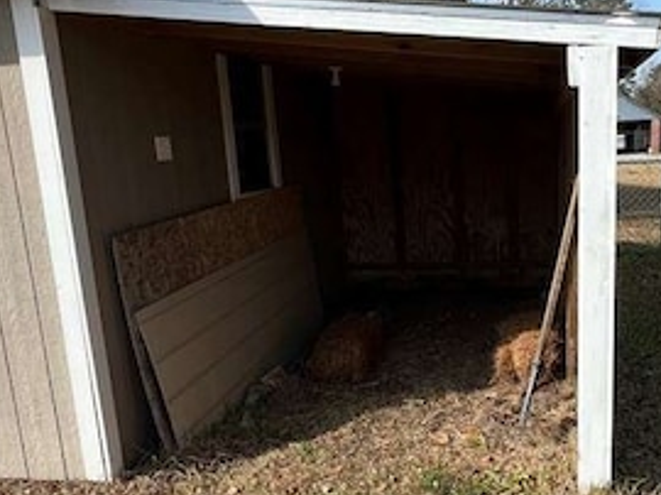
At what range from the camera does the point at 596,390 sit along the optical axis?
3201 mm

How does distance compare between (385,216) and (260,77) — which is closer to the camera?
(260,77)

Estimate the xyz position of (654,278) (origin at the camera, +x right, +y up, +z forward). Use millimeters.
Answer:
(3613, -343, 7213)

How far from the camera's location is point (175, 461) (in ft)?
13.3

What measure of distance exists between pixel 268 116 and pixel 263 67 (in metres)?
0.41

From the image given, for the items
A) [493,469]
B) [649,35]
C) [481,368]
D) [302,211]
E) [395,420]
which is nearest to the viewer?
[649,35]

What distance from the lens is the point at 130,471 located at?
3.97m

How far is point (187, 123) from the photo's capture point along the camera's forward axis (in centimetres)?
489

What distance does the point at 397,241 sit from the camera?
7.84 metres

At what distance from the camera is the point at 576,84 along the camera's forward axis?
304 cm

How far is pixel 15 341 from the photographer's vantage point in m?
3.90

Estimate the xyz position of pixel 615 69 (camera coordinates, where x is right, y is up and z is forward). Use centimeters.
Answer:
(127, 79, 293)

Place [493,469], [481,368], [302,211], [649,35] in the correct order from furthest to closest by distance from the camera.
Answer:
[302,211]
[481,368]
[493,469]
[649,35]

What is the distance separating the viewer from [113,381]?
3.91 m

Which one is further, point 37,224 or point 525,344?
point 525,344

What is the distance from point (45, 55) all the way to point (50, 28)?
0.45 feet

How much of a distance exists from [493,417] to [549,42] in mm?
2358

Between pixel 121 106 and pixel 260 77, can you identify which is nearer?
pixel 121 106

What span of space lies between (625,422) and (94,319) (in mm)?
3049

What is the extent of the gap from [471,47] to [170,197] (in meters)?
2.11

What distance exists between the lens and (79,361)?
3792mm

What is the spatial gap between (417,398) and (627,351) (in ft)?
5.82

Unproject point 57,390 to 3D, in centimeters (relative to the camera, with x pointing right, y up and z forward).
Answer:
(-137, -75, 388)
